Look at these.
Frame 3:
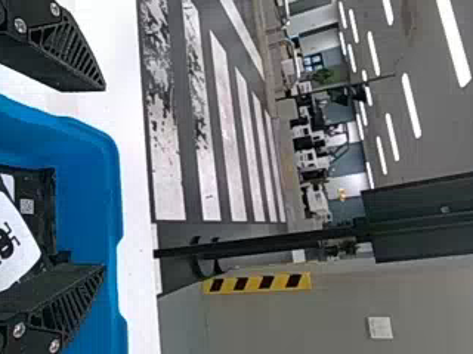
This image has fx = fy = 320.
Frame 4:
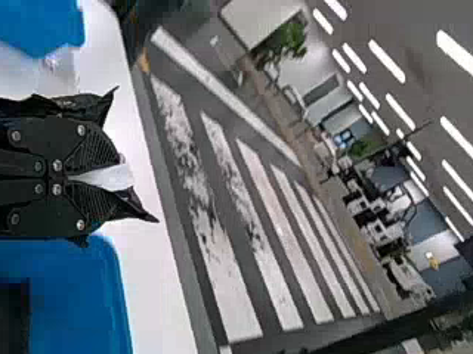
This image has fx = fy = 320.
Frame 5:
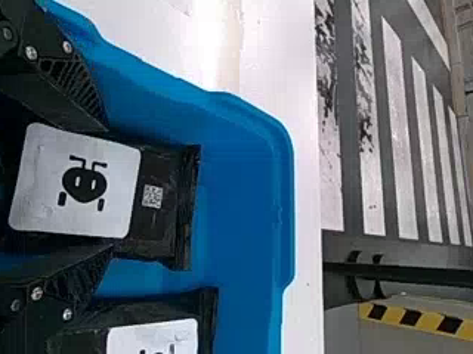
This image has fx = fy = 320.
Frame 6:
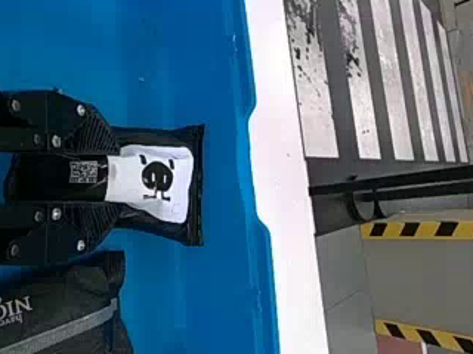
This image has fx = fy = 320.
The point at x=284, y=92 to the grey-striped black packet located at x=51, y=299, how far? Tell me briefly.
The distance is about 0.3 m.

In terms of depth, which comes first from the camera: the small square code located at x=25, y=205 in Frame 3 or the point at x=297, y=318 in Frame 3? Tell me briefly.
Looks like the small square code located at x=25, y=205 in Frame 3.

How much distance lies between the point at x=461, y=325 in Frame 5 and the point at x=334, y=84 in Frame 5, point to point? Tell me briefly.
Around 1.6 m, point to point.

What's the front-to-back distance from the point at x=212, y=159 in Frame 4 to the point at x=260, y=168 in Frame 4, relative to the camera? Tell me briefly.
Roughly 1.2 m farther from the camera.

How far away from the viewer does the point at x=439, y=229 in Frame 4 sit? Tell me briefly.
About 6.5 m.

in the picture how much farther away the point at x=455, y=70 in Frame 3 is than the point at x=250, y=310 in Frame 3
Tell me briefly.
Around 1.5 m deeper.

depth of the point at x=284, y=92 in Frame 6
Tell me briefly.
About 0.4 m from the camera.

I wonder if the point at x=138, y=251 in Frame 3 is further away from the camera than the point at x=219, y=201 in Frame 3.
no

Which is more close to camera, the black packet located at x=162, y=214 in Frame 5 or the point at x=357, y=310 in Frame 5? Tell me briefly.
It's the black packet located at x=162, y=214 in Frame 5.

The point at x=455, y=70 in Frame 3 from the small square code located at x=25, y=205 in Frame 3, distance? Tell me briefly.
4.6 m or so.

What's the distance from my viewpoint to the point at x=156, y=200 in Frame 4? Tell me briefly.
The point at x=156, y=200 in Frame 4 sits about 0.5 m away.

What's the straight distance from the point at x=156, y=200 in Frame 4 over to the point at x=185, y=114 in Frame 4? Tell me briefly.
About 2.6 m, straight-line.

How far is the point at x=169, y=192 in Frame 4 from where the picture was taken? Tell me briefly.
It's about 2.1 m away.

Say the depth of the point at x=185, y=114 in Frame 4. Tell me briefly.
That's 3.1 m.

